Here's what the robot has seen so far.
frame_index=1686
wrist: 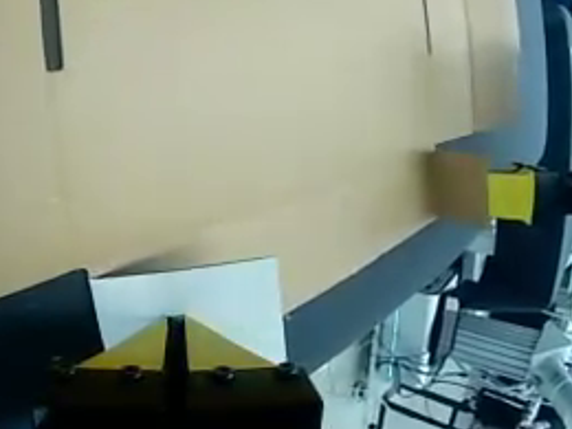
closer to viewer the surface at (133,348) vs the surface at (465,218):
surface at (133,348)
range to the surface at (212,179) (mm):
125
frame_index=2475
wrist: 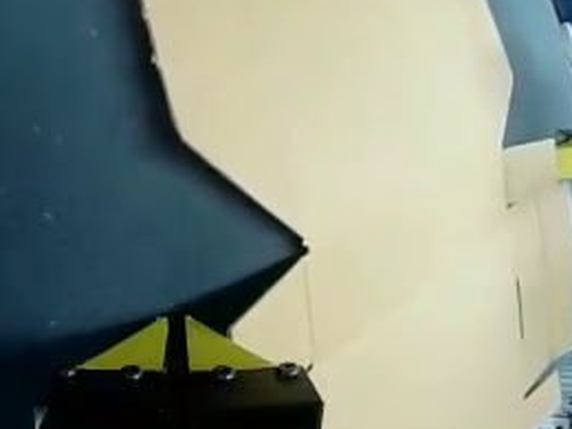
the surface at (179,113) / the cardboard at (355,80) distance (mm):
83
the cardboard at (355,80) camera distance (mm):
173
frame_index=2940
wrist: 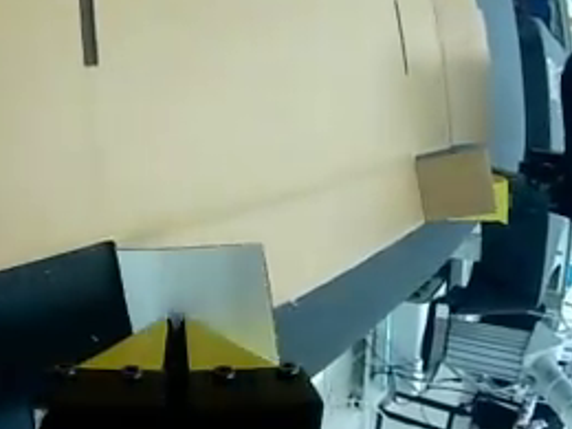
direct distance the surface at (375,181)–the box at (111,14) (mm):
155
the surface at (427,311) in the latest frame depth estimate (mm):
1624
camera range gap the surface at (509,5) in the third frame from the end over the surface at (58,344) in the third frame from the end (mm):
157
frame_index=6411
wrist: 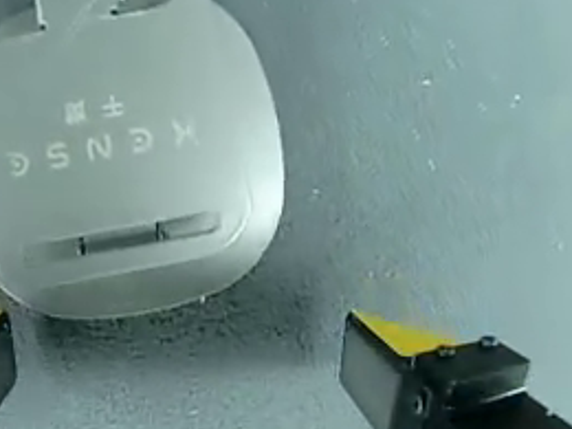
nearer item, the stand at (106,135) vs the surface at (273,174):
stand at (106,135)
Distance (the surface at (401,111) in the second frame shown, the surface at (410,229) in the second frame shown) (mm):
50
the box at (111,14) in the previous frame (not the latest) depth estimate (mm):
110
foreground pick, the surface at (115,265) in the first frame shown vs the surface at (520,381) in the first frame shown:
surface at (115,265) in the first frame shown
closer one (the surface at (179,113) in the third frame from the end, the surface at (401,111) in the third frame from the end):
surface at (179,113) in the third frame from the end
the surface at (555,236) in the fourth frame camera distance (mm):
151
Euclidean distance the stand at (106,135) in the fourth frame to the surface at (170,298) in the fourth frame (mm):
47
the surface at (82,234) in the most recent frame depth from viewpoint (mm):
89
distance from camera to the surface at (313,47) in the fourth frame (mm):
120
